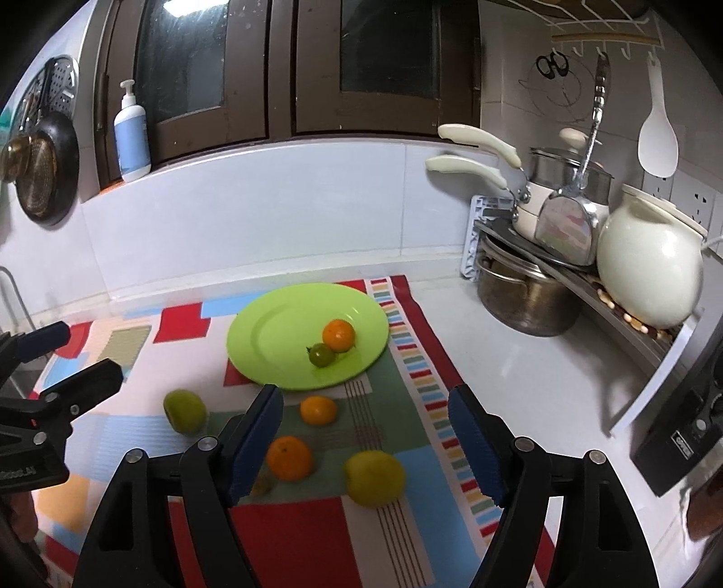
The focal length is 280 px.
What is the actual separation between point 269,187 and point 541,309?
0.444 meters

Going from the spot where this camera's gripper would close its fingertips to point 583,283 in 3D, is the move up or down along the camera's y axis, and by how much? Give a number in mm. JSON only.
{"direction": "up", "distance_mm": 69}

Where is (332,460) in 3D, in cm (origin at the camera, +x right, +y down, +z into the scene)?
(-3.1, 13.9, 23.1)

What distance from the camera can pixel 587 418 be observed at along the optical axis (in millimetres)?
245

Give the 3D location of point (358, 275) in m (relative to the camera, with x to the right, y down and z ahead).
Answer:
(-0.013, -0.061, 0.477)

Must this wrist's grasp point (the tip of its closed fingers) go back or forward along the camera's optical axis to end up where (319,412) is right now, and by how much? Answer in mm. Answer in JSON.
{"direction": "forward", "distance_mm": 122}

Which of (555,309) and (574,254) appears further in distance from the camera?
(555,309)

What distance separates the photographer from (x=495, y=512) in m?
0.178

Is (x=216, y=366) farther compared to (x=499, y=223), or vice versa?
(x=499, y=223)

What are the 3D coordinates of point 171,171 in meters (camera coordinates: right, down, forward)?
(-0.299, -0.214, 0.310)

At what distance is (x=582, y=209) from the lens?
0.803ft

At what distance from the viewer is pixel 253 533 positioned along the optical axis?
16.4cm

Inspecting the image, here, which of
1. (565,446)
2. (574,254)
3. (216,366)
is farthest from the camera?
(216,366)

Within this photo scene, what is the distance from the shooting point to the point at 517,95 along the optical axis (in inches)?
13.27

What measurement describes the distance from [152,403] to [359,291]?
35.6cm

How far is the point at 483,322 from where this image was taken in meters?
0.410

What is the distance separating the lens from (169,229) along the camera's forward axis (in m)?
0.360

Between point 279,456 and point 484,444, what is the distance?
0.607 ft

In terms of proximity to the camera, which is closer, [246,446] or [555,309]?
[246,446]

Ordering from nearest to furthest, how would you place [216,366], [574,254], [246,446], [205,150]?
[246,446] < [574,254] < [216,366] < [205,150]

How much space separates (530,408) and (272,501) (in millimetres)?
290

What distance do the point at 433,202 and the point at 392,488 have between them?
16.96 inches

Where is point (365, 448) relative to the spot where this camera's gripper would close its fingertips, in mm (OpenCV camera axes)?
(-1, 94, 114)

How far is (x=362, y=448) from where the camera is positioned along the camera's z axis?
243 mm

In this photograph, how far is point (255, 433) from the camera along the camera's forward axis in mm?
80

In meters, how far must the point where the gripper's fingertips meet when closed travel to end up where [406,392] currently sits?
0.185

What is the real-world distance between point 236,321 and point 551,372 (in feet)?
1.480
